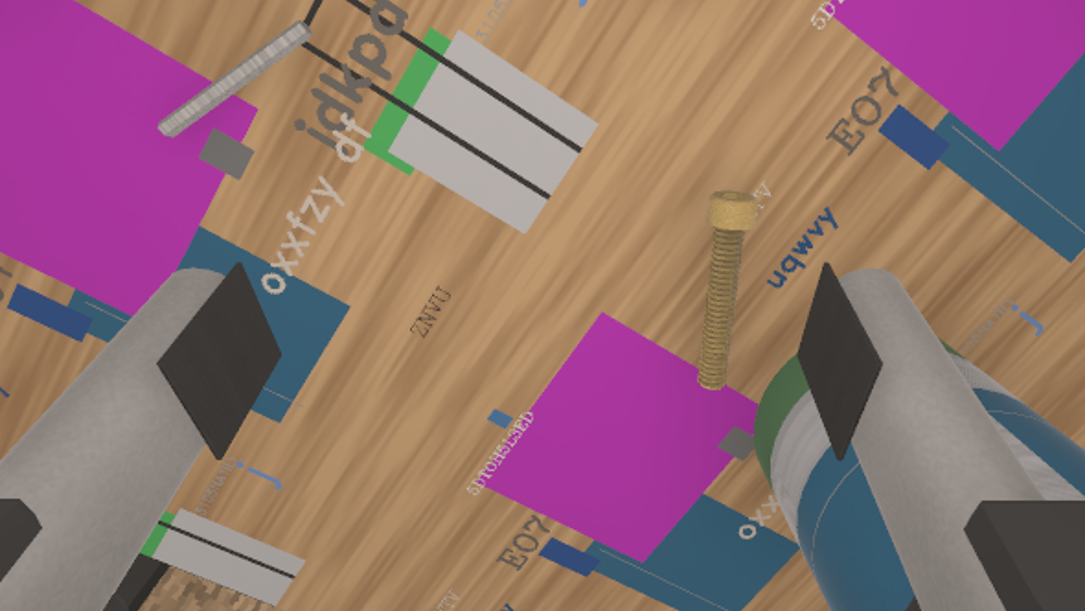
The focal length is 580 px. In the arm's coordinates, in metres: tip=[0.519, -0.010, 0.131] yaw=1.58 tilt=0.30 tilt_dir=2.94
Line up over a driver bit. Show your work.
Driver bit: pixel (236, 78)
Where the gripper would land: (540, 224)
Offset right in the picture ≈ -0.070 m
Offset up in the picture ≈ 0.039 m
Picture right, in the arm's axes = (cos(yaw), sin(yaw)) = (cos(1.58), sin(1.58)) = (-0.009, 1.000)
Picture up, in the arm's axes = (-sin(yaw), cos(yaw)) = (-1.000, -0.009)
Move = offset right * picture right + offset up * picture up = -0.070 * (-0.009, 1.000) + 0.039 * (-1.000, -0.009) = (-0.038, -0.070) m
Target = tip + move = (0.519, -0.010) + (-0.038, -0.070) = (0.481, -0.080) m
Length of the move = sqrt((-0.038)^2 + (-0.070)^2) = 0.080 m
Lined up to begin with (within 0.02 m)? 0.080 >= 0.02, so no
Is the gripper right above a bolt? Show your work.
Bolt: pixel (723, 280)
Where the gripper would land: (540, 224)
Offset right in the picture ≈ 0.048 m
Offset up in the picture ≈ -0.013 m
Picture right, in the arm's axes = (cos(yaw), sin(yaw)) = (cos(1.58), sin(1.58)) = (-0.009, 1.000)
Picture up, in the arm's axes = (-sin(yaw), cos(yaw)) = (-1.000, -0.009)
Move = offset right * picture right + offset up * picture up = 0.048 * (-0.009, 1.000) + (-0.013) * (-1.000, -0.009) = (0.013, 0.048) m
Target = tip + move = (0.519, -0.010) + (0.013, 0.048) = (0.532, 0.038) m
Length of the move = sqrt(0.013^2 + 0.048^2) = 0.050 m
Lined up (within 0.02 m)? 0.050 >= 0.02, so no
